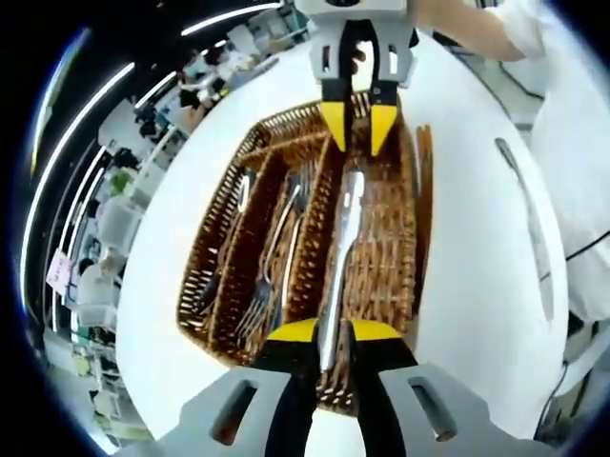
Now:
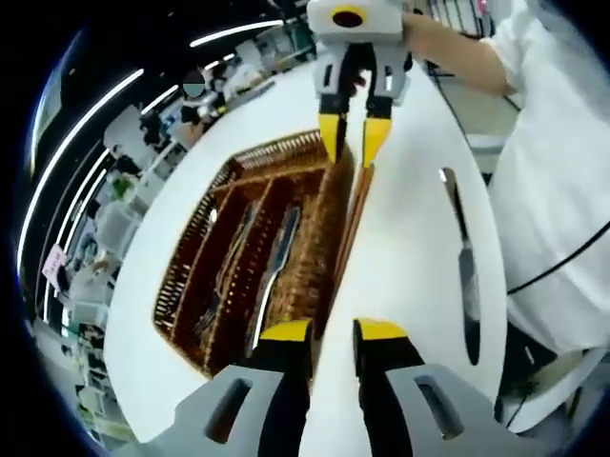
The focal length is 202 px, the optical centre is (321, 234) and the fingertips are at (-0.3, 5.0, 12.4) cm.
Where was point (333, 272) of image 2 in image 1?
[420, 240]
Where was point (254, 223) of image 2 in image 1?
[306, 189]
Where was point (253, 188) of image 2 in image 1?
[296, 152]
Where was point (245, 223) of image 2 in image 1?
[289, 192]
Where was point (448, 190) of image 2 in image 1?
[505, 160]
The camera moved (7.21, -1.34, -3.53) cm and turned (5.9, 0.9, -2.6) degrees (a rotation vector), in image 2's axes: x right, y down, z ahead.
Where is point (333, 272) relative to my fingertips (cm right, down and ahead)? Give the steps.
In image 1: (420, 240)
Lens distortion: too large to triangulate
Depth by eye ≈ 19.9 cm
Right of the camera ≈ 1.1 cm
Down from the camera ≈ 3.9 cm
From the fingertips = (right, down, depth) - fingertips = (1.1, 3.9, 19.9) - (-0.3, 5.0, 12.4) = (1.4, -1.1, 7.5) cm
Would the fingertips close on that exact spot? no
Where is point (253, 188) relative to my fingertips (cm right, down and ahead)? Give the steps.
In image 1: (296, 152)
Lens distortion: too large to triangulate
Depth by eye ≈ 28.7 cm
Right of the camera ≈ -10.4 cm
Down from the camera ≈ -6.8 cm
From the fingertips = (right, down, depth) - fingertips = (-10.4, -6.8, 28.7) - (-0.3, 5.0, 12.4) = (-10.1, -11.8, 16.3) cm
Would the fingertips close on that exact spot? no
